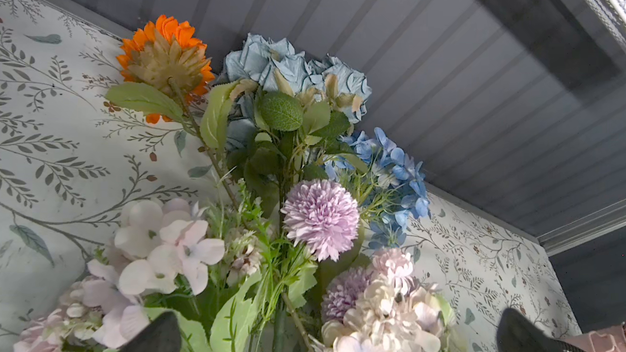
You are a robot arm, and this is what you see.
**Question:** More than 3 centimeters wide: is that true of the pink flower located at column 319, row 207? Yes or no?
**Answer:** Yes.

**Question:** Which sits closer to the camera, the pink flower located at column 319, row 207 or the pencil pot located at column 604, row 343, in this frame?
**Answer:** The pink flower.

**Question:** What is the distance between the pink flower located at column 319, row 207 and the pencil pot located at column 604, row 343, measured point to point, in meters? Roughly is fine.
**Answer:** 0.58 meters.

